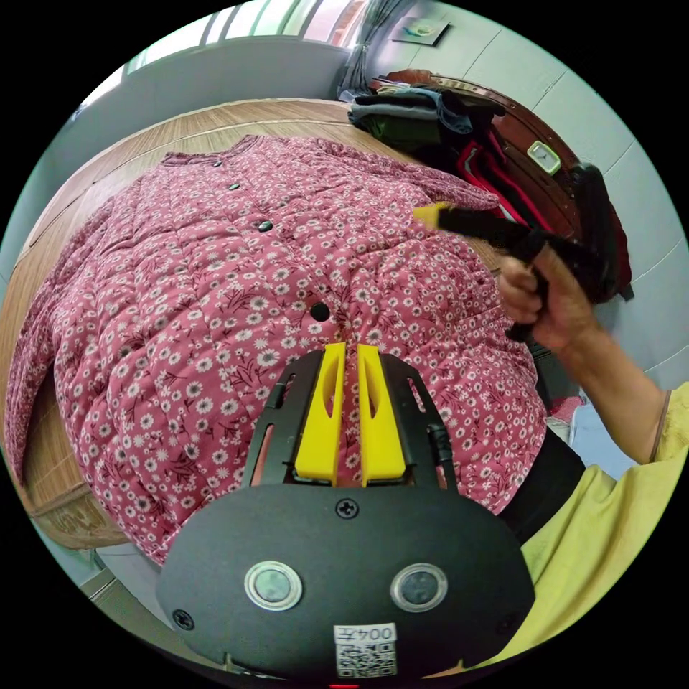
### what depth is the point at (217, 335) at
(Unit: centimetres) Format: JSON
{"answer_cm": 14.8}

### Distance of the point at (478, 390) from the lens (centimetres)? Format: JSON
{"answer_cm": 21.0}

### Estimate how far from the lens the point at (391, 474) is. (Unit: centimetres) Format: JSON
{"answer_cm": 6.1}

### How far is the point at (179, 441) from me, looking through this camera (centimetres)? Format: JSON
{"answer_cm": 11.5}

